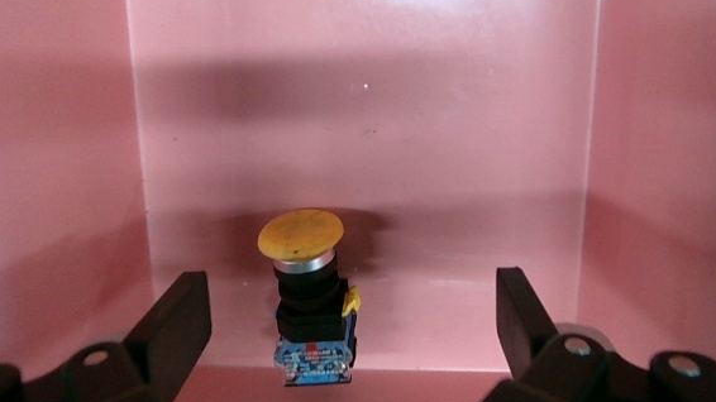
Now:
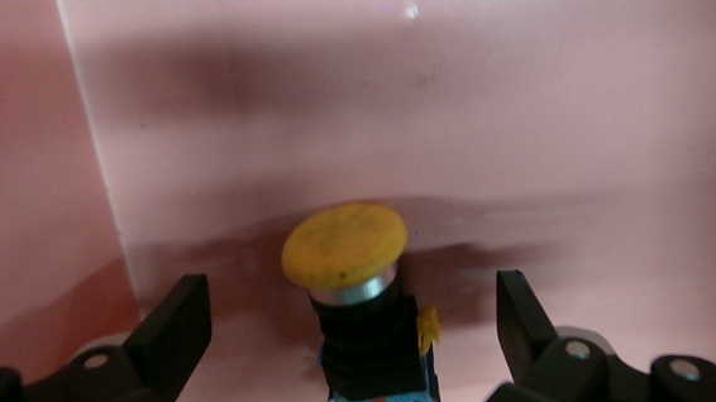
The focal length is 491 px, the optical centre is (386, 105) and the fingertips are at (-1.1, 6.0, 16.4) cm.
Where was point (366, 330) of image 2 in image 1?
[308, 293]
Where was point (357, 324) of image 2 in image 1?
[302, 288]
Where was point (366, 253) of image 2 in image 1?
[313, 240]
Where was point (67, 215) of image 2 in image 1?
[115, 187]
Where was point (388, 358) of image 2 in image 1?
[321, 314]
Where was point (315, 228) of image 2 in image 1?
[283, 221]
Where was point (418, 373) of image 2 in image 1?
[339, 328]
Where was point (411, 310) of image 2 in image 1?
[342, 287]
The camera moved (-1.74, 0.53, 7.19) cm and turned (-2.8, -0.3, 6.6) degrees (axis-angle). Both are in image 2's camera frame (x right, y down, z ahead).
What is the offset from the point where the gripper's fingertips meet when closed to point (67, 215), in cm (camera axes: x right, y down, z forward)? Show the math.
In image 1: (115, 187)
Lens distortion: small
Corrected for the turn = (115, 187) rotated by (2.8, 0.3, -6.6) degrees = (130, 192)
Shift in x = 130 - 67 = 63 px
Pixels from centre = 130 - 386 = -256 px
Depth = (focal length · move right - pixels from centre · move ahead) / shift = (491 · (-1.74) - (-256) · 7.19) / 63 = (-854.34 - (-1840.64)) / 63 = 986.3 / 63 = 15.7 cm
Right of the camera = (x - centre x) · depth / focal length = (67 - 386) · 15.7 / 491 = -10.2 cm
Down from the camera = (y - centre y) · depth / focal length = (215 - 105) · 15.7 / 491 = 3.5 cm
Offset = (right, down, depth) - fingertips = (-10.2, 3.5, 15.7) - (-1.1, 6.0, 16.4) = (-9.1, -2.5, -0.7) cm
Would closing now pinch that exact spot? no
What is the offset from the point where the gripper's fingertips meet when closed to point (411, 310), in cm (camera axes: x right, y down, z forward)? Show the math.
In image 1: (342, 287)
Lens distortion: small
Corrected for the turn = (342, 287) rotated by (2.8, 0.3, -6.6) degrees = (365, 264)
Shift in x = 365 - 411 = -46 px
Pixels from centre = 365 - 386 = -21 px
Depth = (focal length · move right - pixels from centre · move ahead) / shift = (491 · (-1.74) - (-21) · 7.19) / (-46) = (-854.34 - (-150.99)) / (-46) = -703.35 / (-46) = 15.3 cm
Right of the camera = (x - centre x) · depth / focal length = (411 - 386) · 15.3 / 491 = 0.8 cm
Down from the camera = (y - centre y) · depth / focal length = (310 - 105) · 15.3 / 491 = 6.4 cm
Offset = (right, down, depth) - fingertips = (0.8, 6.4, 15.3) - (-1.1, 6.0, 16.4) = (1.9, 0.4, -1.1) cm
Would closing now pinch that exact spot? yes
